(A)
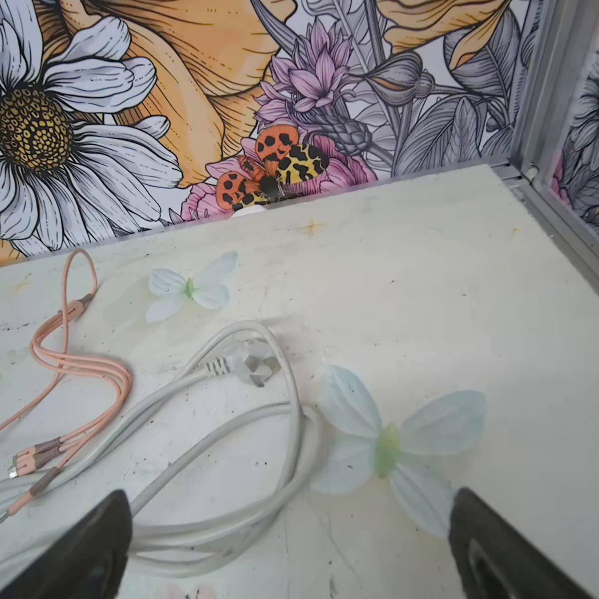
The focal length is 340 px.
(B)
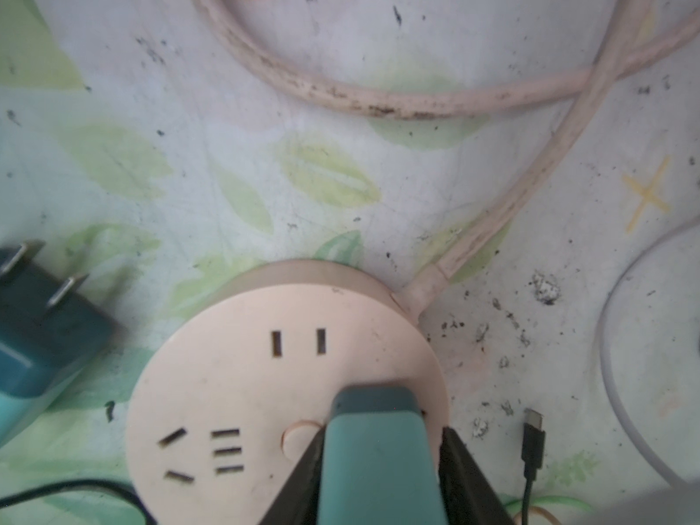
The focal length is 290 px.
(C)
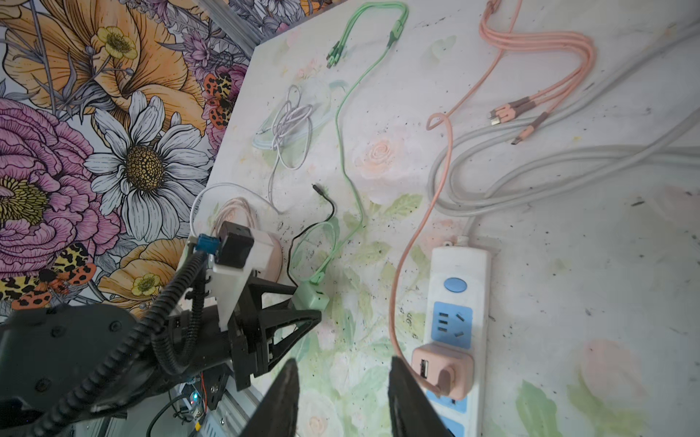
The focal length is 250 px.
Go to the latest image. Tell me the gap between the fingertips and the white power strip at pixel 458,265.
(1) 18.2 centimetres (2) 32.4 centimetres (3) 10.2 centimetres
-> (1) 18.2 centimetres
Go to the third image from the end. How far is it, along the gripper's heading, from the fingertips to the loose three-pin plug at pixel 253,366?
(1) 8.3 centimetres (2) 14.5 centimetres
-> (2) 14.5 centimetres
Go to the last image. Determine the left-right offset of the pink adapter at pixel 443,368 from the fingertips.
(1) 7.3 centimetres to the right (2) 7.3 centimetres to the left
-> (1) 7.3 centimetres to the right
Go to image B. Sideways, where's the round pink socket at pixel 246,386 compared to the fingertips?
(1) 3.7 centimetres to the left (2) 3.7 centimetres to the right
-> (1) 3.7 centimetres to the left
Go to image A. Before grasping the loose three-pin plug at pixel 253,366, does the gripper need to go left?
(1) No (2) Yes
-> (2) Yes
